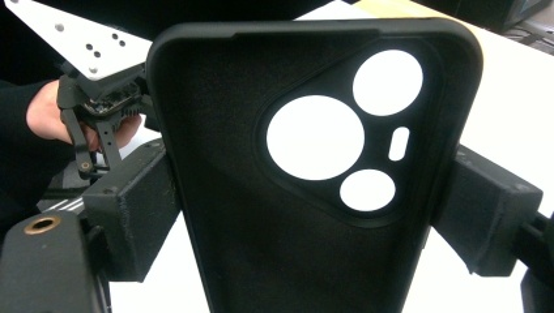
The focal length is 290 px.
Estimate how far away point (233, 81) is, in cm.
7.2
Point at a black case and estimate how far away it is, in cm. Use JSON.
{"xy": [298, 254], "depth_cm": 9.6}
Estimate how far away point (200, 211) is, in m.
0.09
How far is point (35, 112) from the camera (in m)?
0.25
